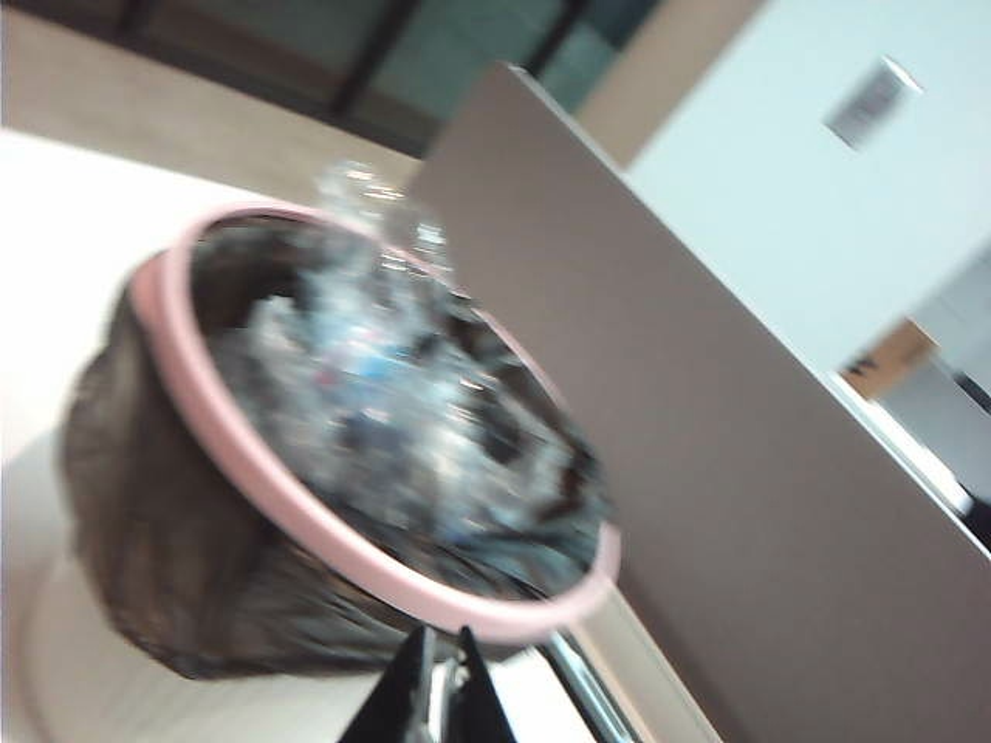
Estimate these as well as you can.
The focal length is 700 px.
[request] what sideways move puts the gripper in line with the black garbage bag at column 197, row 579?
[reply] The side-to-side move that centers the gripper on the black garbage bag at column 197, row 579 is 10.3 centimetres to the left.
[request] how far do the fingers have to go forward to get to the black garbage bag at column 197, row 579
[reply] Looking down the gripper's axis, the fingertips are behind the black garbage bag at column 197, row 579 by 11.2 centimetres.
